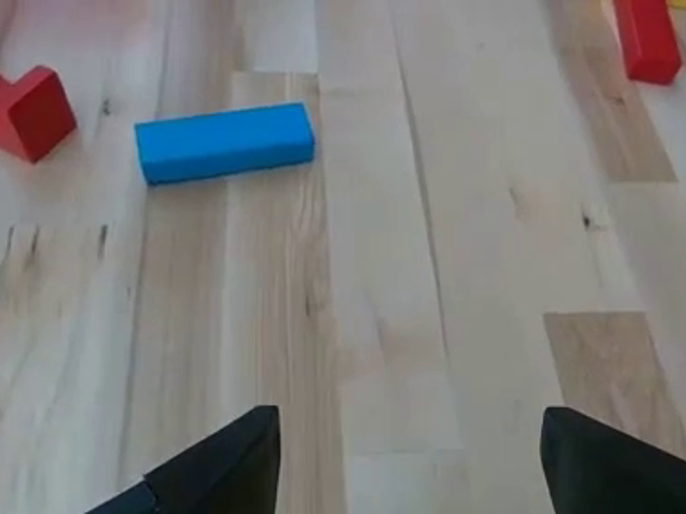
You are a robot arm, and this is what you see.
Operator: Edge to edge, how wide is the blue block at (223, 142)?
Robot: about 0.028 meters
